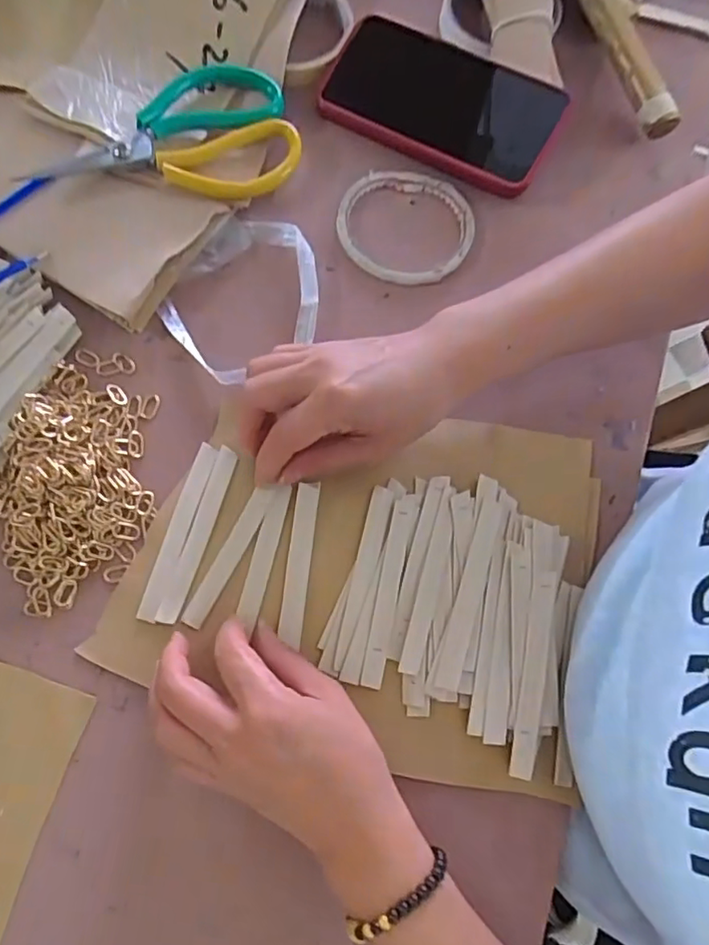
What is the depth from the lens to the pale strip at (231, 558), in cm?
36.1
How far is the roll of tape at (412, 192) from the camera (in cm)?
40.8
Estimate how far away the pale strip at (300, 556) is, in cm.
35.7
